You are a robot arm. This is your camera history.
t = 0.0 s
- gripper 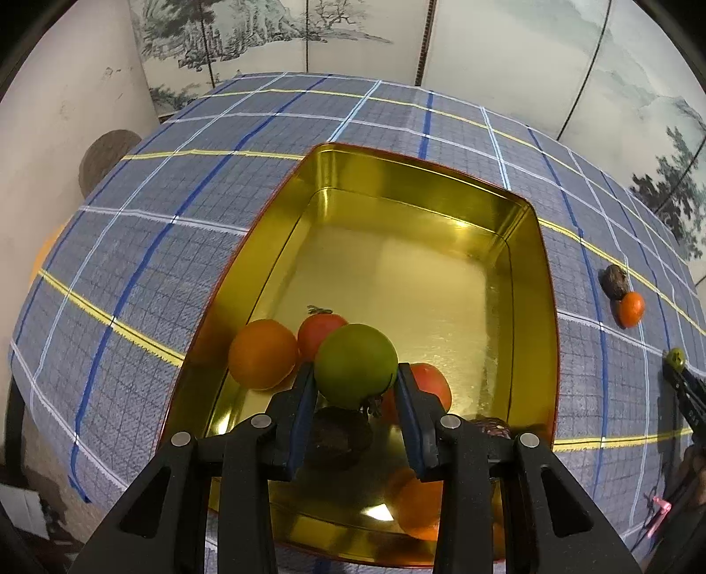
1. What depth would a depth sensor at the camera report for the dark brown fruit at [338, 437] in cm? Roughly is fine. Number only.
11
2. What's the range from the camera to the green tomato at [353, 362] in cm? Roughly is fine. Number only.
10
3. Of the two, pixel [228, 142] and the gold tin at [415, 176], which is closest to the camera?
gold tin at [415, 176]
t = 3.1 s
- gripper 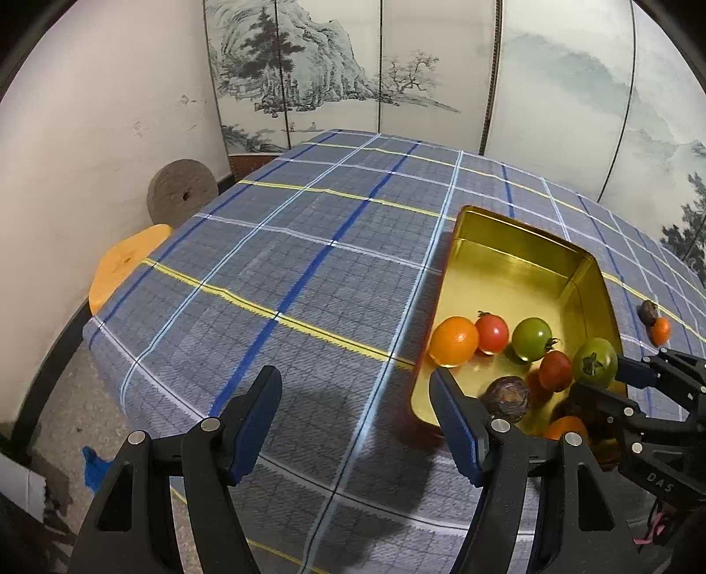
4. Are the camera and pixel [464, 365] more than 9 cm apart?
yes
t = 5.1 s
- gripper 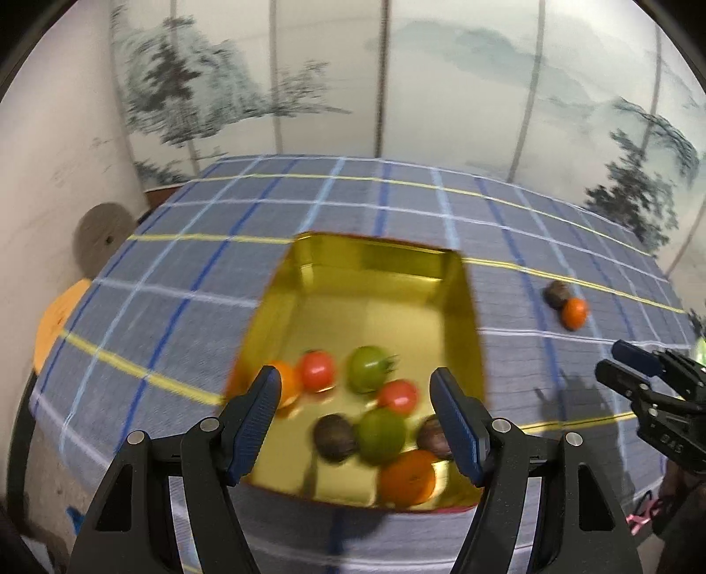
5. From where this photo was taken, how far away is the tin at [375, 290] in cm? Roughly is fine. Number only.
28
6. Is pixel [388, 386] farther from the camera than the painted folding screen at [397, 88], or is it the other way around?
painted folding screen at [397, 88]
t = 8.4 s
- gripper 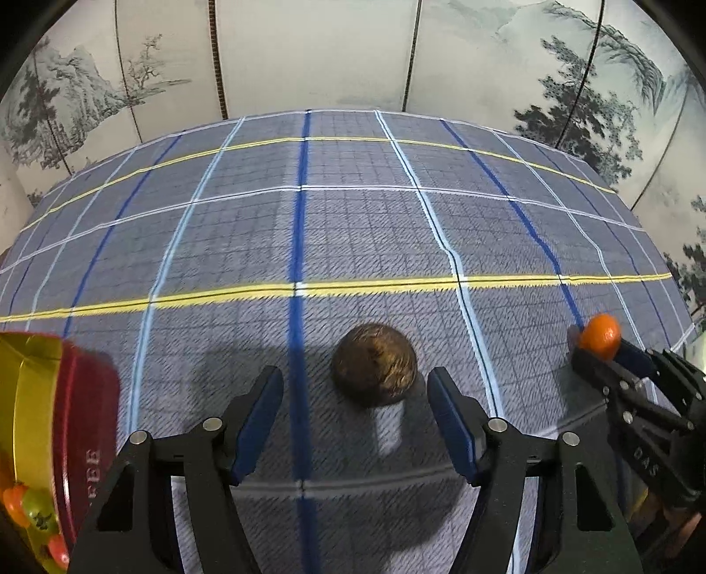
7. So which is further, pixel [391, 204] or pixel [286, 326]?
pixel [391, 204]
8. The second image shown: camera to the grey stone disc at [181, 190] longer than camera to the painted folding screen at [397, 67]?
yes
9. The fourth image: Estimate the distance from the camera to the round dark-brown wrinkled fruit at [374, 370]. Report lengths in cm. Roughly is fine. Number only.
11
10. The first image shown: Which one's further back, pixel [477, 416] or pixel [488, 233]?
pixel [488, 233]
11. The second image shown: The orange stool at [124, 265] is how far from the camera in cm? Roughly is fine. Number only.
53
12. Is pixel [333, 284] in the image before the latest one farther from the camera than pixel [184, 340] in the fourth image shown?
yes
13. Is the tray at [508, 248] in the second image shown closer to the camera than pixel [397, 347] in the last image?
no
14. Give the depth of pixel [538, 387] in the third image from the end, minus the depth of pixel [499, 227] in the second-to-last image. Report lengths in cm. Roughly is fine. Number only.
-21
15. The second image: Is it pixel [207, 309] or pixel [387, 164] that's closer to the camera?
pixel [207, 309]
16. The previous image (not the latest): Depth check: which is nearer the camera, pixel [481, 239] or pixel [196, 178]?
pixel [481, 239]
